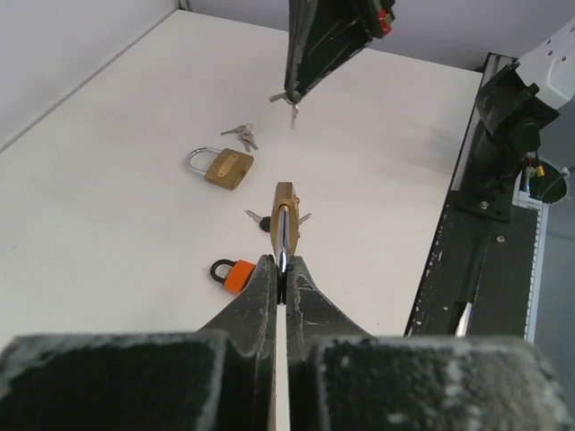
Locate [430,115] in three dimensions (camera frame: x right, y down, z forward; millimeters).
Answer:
(246, -172, 660)

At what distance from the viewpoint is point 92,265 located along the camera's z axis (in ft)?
1.687

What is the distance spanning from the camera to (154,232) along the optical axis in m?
0.541

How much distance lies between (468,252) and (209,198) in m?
0.365

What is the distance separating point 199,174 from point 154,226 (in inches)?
4.32

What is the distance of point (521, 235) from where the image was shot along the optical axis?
0.505 m

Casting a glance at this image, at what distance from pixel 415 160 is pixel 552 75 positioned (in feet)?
0.688

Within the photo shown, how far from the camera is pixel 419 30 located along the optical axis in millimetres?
779

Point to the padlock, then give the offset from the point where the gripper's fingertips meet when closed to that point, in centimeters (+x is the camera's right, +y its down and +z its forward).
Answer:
[284, 211], offset (0.0, -2.0, 2.1)

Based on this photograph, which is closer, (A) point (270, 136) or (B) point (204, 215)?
(B) point (204, 215)

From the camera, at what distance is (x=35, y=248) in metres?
0.536

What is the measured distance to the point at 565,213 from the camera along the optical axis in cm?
52.5

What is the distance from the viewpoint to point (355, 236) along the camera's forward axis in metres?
0.522

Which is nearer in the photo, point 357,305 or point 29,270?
point 357,305

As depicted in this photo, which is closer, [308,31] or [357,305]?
[308,31]

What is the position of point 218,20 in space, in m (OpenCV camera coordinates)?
(-0.158, -0.450, 0.885)

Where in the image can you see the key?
[295,109]

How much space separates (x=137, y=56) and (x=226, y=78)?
0.223 meters

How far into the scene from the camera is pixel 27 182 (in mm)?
611
